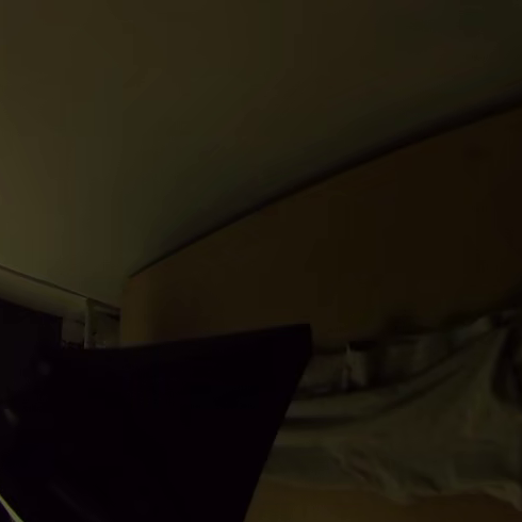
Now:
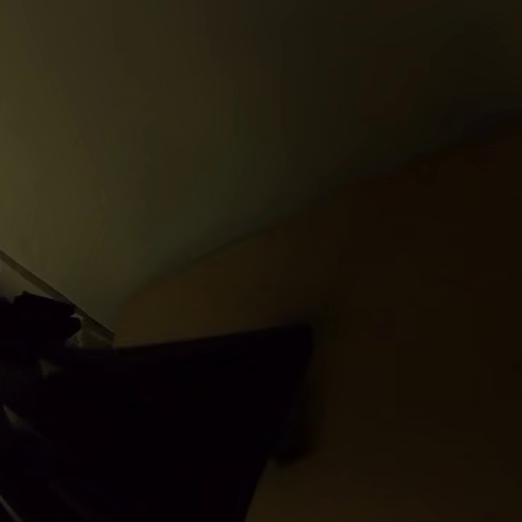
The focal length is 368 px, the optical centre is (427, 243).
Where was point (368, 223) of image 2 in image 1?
[394, 203]
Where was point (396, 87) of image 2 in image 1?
[426, 35]
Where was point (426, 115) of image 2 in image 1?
[462, 66]
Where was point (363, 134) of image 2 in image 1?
[381, 91]
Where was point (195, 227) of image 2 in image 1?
[185, 205]
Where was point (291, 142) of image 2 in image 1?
[288, 106]
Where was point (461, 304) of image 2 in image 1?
[520, 321]
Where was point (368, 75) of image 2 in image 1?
[387, 20]
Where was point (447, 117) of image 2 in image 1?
[488, 68]
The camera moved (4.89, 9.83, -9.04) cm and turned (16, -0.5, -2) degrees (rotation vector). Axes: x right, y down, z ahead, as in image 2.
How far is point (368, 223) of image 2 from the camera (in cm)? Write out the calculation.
Same point in image 1: (394, 203)
Lens distortion: small
Corrected for the turn = (394, 203) rotated by (-16, 0.5, 2) degrees = (397, 305)
Disparity in y = 305 − 223 = 82 px
Pixels from centre = 305 − 243 = 62 px
Depth = (focal length × move down − pixels from centre × move ahead) ÷ disparity = (368 × 9.83 − 62 × (-9.04)) ÷ 82 = (3617.44 − (-560.48)) ÷ 82 = 4177.92 ÷ 82 = 51.0 cm
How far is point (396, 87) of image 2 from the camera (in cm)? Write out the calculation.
Same point in image 1: (426, 35)
Lens distortion: too large to triangulate
Depth by eye ≈ 46.3 cm
